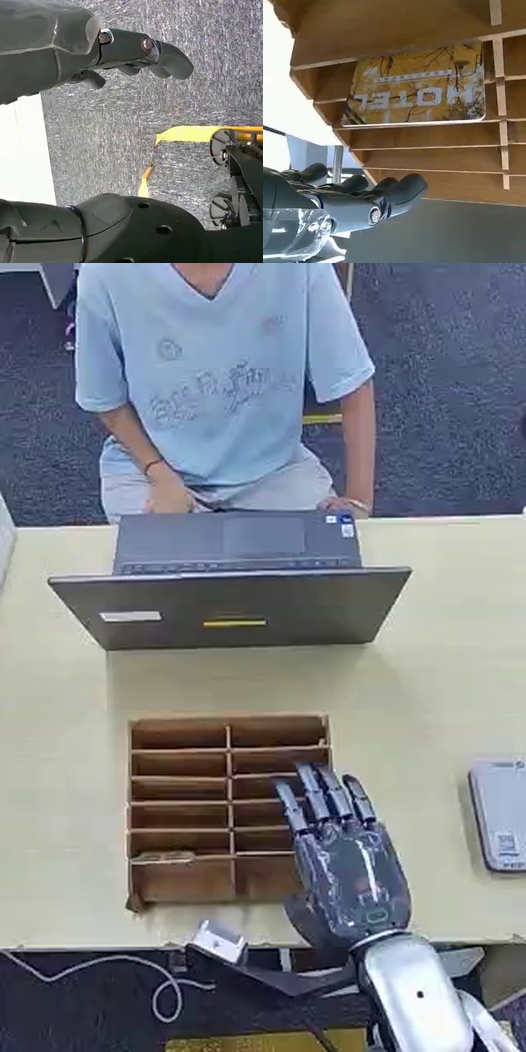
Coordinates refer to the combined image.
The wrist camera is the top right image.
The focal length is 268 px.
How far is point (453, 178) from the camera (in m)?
0.198
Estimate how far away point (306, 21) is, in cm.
14.6
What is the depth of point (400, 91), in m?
0.103
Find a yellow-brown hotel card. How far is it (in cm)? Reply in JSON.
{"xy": [418, 86], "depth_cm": 10.0}
